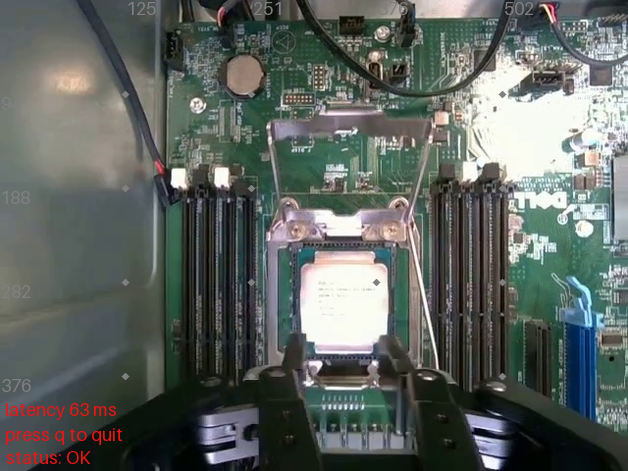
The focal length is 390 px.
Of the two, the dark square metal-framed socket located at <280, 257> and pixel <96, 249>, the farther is the dark square metal-framed socket located at <280, 257>.
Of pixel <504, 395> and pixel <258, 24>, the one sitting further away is pixel <258, 24>.
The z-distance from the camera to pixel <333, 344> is 7.4 inches.
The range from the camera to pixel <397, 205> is 7.7 inches.
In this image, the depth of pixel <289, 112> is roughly 7.8 inches.
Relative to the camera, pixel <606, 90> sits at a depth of 7.6 inches.
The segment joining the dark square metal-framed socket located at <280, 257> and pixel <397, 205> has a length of 2.5 inches.
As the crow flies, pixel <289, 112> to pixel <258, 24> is 1.9 inches.
